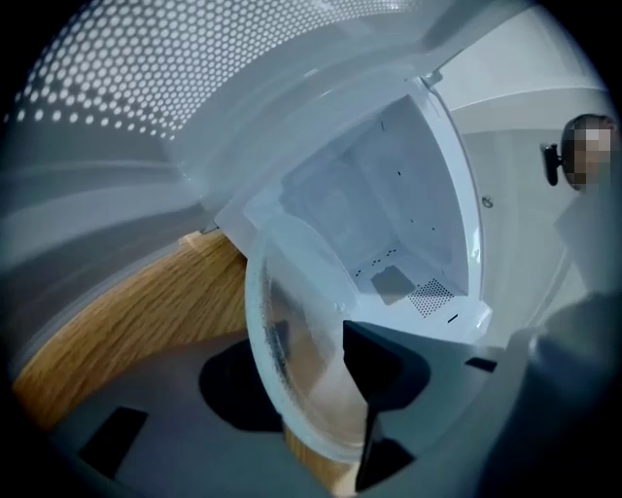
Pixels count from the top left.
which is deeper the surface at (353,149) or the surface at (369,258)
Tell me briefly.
the surface at (369,258)

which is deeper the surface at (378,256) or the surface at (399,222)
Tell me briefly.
the surface at (378,256)

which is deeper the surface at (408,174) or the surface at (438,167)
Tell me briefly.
the surface at (408,174)

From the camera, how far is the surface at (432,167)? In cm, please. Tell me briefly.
The surface at (432,167) sits about 11.7 centimetres away.

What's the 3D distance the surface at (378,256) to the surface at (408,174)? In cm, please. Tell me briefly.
Somewhere around 24.6 centimetres.

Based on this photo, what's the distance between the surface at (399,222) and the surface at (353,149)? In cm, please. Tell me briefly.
18.9 centimetres

